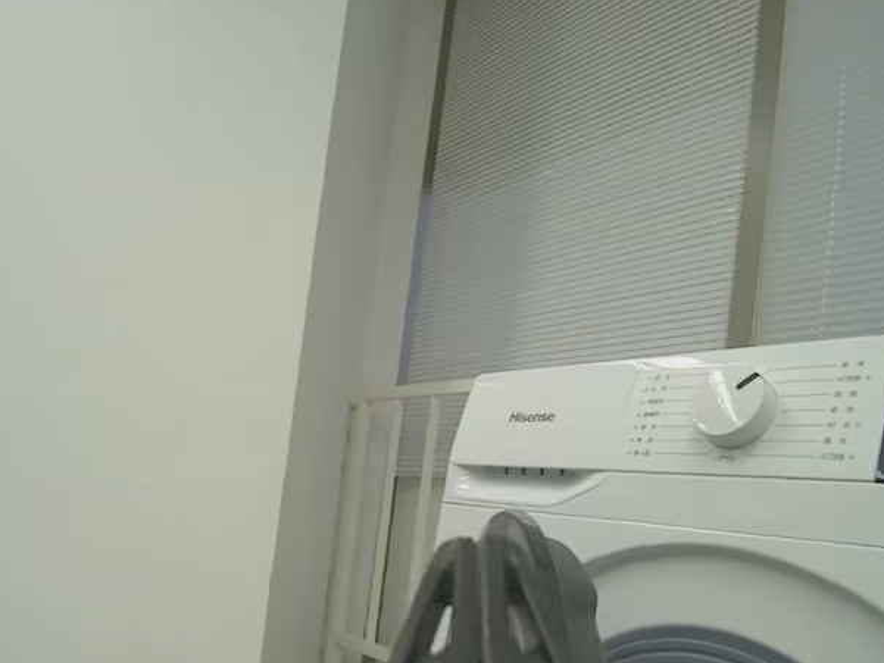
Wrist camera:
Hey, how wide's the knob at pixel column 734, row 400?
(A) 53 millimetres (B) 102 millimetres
(A) 53 millimetres
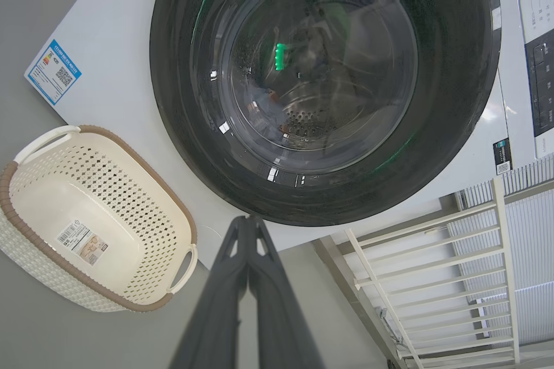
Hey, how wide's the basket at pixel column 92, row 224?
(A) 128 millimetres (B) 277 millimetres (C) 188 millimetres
(B) 277 millimetres
